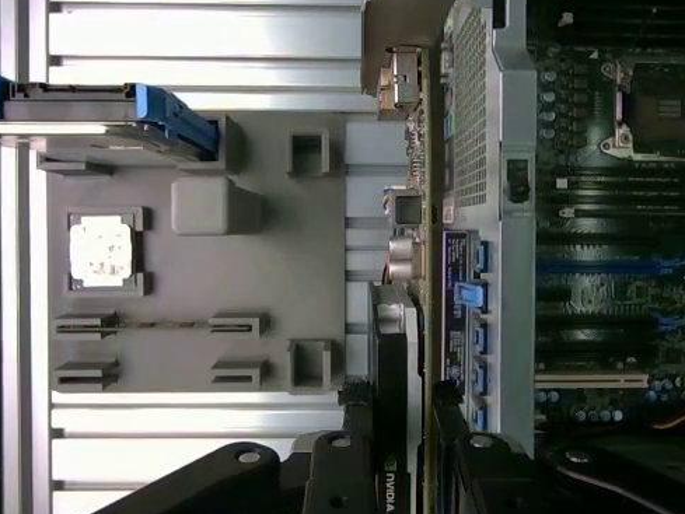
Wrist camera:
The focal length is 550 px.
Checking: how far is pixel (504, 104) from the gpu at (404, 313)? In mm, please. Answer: Looks like 140 mm.
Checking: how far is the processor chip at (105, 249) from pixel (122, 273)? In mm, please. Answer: Looks like 21 mm.
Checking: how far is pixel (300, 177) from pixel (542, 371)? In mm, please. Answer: Looks like 226 mm.
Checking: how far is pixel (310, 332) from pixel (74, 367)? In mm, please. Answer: Looks like 169 mm.
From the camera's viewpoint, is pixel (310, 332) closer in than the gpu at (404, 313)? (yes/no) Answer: no
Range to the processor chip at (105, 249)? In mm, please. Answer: That's 401 mm.
